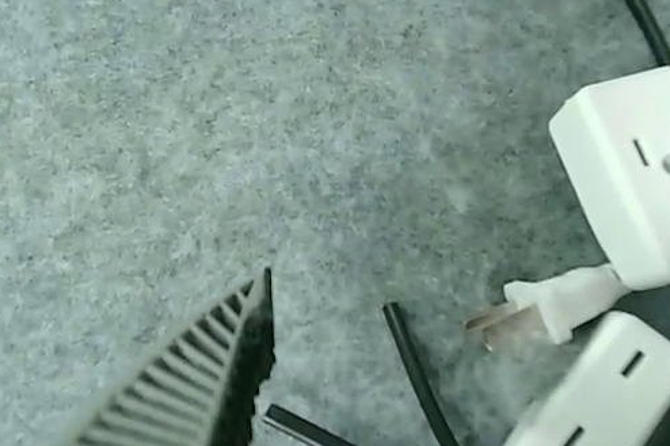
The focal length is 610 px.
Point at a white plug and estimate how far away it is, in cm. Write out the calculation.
Location: (559, 304)
Edges: (465, 326), (621, 296)
Apparent span = sqrt((621 - 465)**2 + (326 - 296)**2) = 159 px
Real span ~ 3.8 cm
Depth = focal length * real span / apparent span = 610 * 3.8 / 159 = 14.6 cm
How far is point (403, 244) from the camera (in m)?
0.169
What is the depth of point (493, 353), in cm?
16.0
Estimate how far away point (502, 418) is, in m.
0.157
